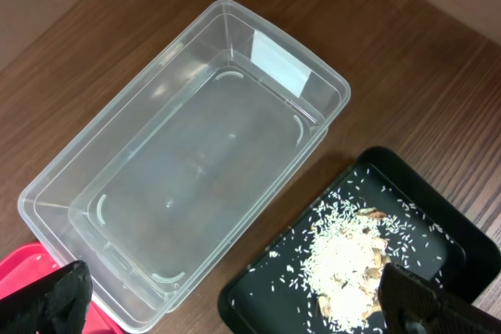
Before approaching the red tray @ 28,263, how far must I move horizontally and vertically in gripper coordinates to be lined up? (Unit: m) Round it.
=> Left: 0.26 m, then down: 0.20 m.
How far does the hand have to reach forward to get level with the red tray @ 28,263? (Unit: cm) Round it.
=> 22 cm.
